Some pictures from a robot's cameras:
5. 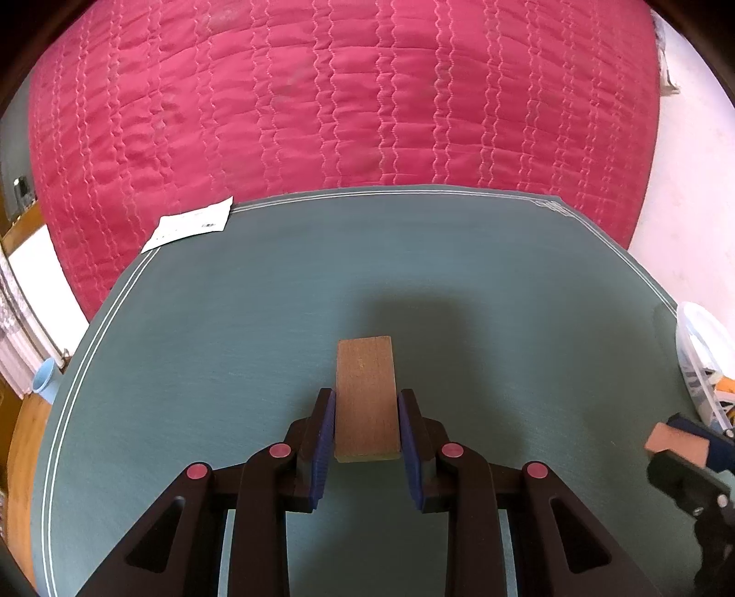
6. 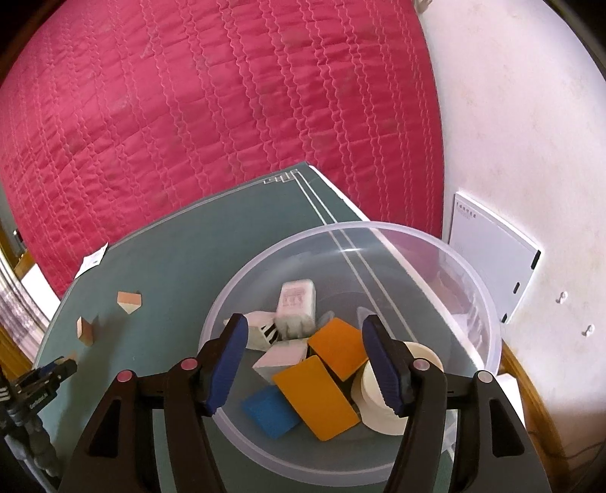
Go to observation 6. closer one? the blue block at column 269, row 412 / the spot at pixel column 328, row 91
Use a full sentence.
The nearer to the camera, of the blue block at column 269, row 412 and the spot at pixel column 328, row 91, is the blue block at column 269, row 412.
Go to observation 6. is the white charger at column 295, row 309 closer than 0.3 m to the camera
Yes
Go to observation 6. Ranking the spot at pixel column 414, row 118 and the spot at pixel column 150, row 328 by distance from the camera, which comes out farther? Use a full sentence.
From the camera's viewpoint, the farther of the spot at pixel column 414, row 118 and the spot at pixel column 150, row 328 is the spot at pixel column 414, row 118.
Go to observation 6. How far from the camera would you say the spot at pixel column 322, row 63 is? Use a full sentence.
Along the camera's viewing axis, the spot at pixel column 322, row 63 is 0.453 m out.
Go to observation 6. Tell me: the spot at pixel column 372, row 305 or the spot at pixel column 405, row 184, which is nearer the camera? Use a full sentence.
In the comparison between the spot at pixel column 372, row 305 and the spot at pixel column 405, row 184, the closer to the camera is the spot at pixel column 372, row 305.
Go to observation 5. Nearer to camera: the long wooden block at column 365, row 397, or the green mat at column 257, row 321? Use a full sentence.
Between the long wooden block at column 365, row 397 and the green mat at column 257, row 321, the one closer to the camera is the long wooden block.
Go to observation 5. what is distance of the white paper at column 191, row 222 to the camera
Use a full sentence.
The distance between the lens and the white paper at column 191, row 222 is 0.351 m.
